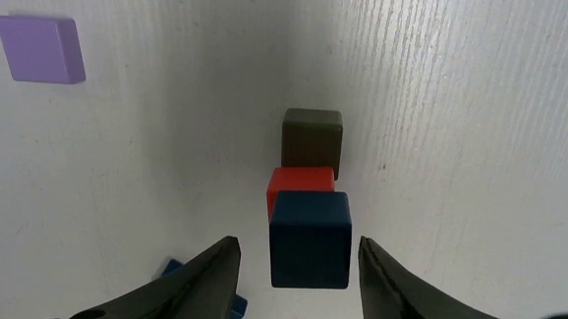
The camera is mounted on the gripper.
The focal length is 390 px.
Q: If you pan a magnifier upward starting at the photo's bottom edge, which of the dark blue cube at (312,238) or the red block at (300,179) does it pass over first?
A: the dark blue cube
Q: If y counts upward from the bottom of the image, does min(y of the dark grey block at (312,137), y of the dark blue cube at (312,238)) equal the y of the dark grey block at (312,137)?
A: no
